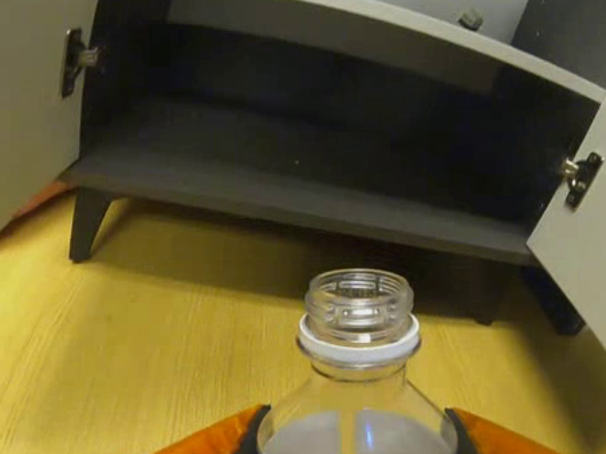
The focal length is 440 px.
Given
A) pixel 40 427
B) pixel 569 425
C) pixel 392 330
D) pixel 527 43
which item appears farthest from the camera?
pixel 527 43

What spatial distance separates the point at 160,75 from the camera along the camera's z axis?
0.523 meters

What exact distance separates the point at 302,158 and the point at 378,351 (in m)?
0.332

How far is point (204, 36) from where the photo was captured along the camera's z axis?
497 millimetres

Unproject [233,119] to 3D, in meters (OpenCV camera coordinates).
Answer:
(-0.080, -0.137, 0.468)

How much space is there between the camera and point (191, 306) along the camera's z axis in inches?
14.81

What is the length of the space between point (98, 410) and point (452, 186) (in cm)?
41.3

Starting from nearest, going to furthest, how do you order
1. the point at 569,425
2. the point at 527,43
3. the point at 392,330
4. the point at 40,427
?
the point at 392,330
the point at 40,427
the point at 569,425
the point at 527,43

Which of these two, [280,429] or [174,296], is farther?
[174,296]

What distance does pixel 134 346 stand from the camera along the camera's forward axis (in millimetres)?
322

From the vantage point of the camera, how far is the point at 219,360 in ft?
1.083

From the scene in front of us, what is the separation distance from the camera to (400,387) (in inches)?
4.13

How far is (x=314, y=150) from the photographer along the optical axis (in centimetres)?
44.0

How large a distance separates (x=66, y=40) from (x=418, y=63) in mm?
423

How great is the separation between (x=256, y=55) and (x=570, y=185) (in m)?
0.409

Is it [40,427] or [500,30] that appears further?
[500,30]

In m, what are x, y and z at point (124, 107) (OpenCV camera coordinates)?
(-0.203, -0.149, 0.433)

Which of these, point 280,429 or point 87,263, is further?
point 87,263

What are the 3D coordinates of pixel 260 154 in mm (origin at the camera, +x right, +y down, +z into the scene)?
(-41, -77, 400)

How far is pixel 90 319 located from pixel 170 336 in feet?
0.248

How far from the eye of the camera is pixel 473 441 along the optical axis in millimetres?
109

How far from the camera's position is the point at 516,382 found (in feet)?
1.171

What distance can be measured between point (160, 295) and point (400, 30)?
448 mm
